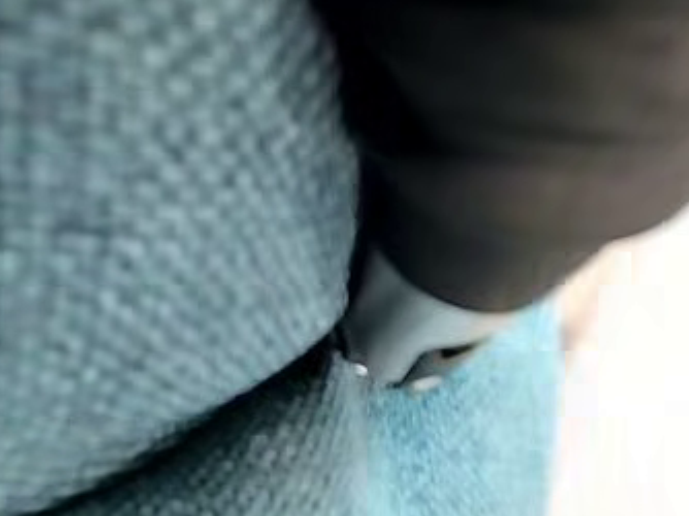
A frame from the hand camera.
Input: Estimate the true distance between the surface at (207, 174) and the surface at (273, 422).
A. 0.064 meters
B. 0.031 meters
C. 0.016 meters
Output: B
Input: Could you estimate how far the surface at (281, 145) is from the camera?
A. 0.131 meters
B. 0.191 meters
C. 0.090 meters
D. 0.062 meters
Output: D
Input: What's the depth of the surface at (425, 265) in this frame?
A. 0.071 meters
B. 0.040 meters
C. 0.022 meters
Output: A
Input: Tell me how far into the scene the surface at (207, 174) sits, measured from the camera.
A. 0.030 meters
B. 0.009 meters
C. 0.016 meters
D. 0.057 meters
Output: D
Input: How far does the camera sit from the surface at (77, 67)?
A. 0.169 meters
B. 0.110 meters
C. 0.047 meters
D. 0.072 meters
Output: C
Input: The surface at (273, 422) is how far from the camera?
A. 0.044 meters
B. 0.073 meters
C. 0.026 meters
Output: B
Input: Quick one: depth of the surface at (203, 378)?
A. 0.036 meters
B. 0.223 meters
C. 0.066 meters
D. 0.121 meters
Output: C
